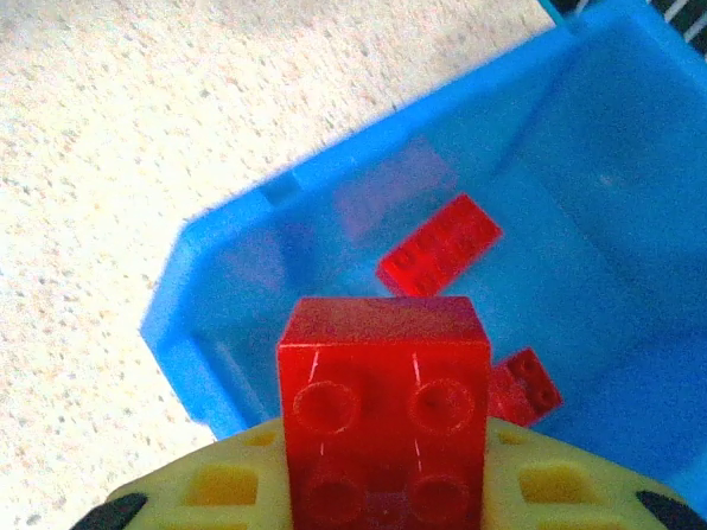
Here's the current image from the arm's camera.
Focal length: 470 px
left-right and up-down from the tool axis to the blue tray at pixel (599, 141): 107 millimetres to the right, 28 millimetres up
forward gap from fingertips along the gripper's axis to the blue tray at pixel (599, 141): 168 millimetres
